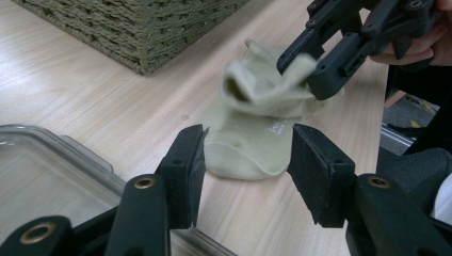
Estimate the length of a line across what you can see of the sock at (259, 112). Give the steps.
Real size ≈ 9.6 cm
Opposite edges: (214, 174), (302, 54)
Apparent size = sqrt((302 - 214)^2 + (174 - 54)^2) = 149 px
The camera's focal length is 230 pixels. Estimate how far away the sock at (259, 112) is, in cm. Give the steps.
Depth = focal length * real size / apparent size = 230 * 9.6 / 149 = 14.8 cm
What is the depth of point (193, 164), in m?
0.078
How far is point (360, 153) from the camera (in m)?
0.195
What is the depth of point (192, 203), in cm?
7.3
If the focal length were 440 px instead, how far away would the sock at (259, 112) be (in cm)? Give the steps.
Depth = focal length * real size / apparent size = 440 * 9.6 / 149 = 28.3 cm
